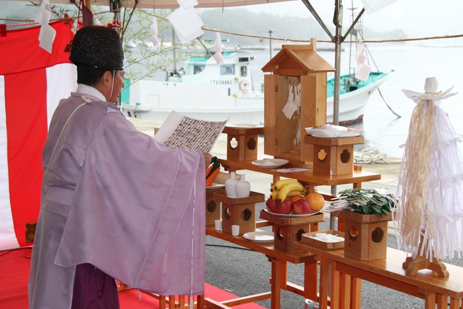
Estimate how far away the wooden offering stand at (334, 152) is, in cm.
253.5
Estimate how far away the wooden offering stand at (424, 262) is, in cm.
196.0
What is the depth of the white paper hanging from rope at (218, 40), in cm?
480.1
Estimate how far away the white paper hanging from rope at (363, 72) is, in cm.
338.1
